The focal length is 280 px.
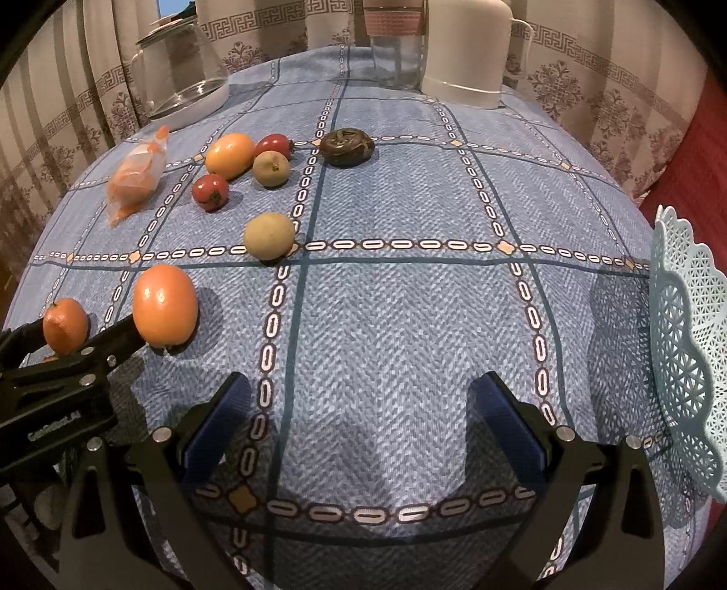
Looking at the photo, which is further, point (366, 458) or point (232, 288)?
point (232, 288)

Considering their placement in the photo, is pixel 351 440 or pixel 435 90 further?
pixel 435 90

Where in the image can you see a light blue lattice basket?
[691,345]

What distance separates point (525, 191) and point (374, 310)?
0.524 ft

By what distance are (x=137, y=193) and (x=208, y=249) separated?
0.401 feet

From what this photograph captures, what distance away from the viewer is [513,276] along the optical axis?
13.5cm

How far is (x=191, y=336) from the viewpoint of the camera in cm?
12.3

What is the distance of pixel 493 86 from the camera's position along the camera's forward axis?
272mm

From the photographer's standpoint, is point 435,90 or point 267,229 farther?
point 435,90

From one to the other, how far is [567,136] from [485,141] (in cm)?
20.3

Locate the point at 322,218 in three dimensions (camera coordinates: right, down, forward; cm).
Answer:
(-2.3, -4.8, 16.5)

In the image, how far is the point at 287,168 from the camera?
181mm

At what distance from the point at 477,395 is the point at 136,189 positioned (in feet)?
0.942

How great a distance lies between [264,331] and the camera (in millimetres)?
125

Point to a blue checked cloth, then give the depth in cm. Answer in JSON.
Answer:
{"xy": [409, 317], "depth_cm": 12.6}

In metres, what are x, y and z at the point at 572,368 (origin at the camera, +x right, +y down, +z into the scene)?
(0.105, 0.035, 0.105)

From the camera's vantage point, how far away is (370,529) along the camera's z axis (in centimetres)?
7.4

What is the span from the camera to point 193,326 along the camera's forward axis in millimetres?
118

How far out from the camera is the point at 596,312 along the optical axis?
12.1 cm
